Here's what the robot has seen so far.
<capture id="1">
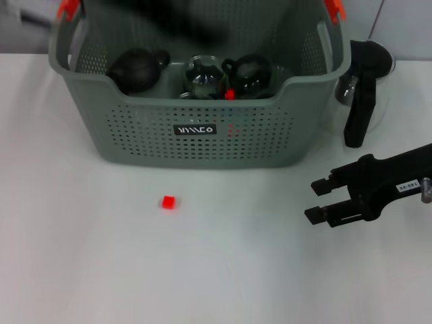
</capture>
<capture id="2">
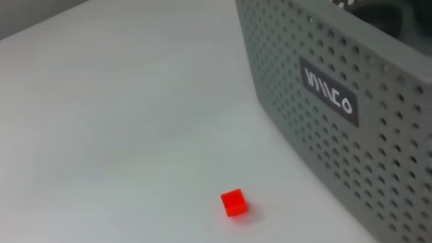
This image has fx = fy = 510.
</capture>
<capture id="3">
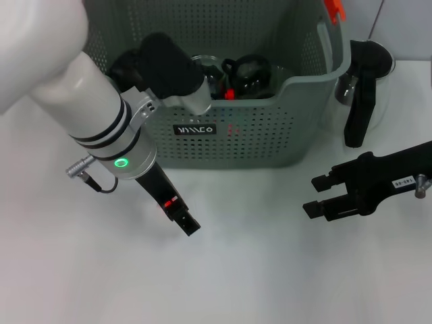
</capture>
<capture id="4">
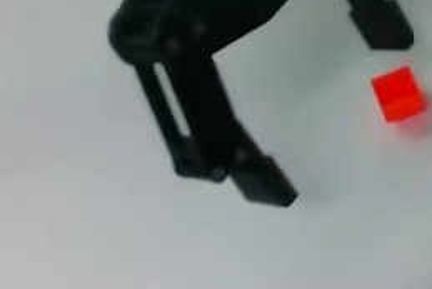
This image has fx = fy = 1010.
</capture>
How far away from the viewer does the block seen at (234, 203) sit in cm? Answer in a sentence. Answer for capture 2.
It's about 37.5 cm away.
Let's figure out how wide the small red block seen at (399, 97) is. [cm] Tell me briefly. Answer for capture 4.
The small red block seen at (399, 97): about 1.6 cm.
